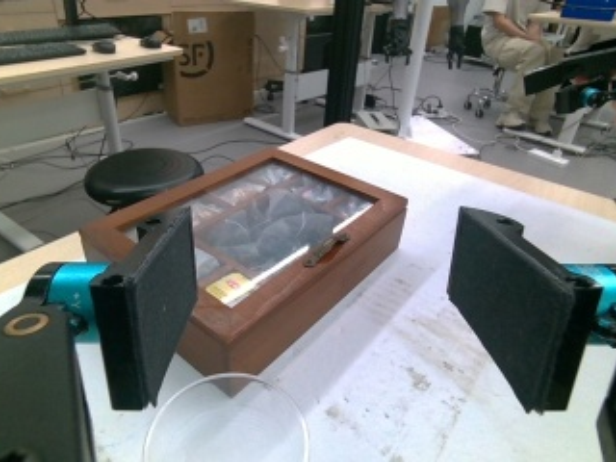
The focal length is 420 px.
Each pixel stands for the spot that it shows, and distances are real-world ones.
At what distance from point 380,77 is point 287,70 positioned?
1220 mm

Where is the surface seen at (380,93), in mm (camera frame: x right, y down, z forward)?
(562, -1079, 3291)

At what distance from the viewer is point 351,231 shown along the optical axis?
15.16 inches

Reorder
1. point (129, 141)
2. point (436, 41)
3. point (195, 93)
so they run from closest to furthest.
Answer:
1. point (129, 141)
2. point (195, 93)
3. point (436, 41)

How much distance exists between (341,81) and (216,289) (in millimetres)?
1480

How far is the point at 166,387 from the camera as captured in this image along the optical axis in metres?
0.300

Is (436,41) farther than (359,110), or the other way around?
(436,41)

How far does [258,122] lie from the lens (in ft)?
9.054

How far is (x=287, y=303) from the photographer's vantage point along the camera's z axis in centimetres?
31.1

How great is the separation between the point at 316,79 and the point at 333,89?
1.084m

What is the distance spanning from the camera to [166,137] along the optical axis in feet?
8.320

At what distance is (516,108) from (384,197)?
2794mm

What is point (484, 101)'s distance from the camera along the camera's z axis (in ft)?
10.443

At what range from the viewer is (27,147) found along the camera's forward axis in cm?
222.5

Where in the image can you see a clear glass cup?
(228, 422)

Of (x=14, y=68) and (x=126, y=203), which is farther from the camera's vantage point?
(x=14, y=68)

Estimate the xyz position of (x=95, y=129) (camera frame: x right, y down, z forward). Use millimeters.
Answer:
(-1312, -624, 2490)

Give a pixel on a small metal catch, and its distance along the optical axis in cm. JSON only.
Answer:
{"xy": [326, 249], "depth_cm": 35.4}

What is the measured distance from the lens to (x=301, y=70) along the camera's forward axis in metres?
2.579
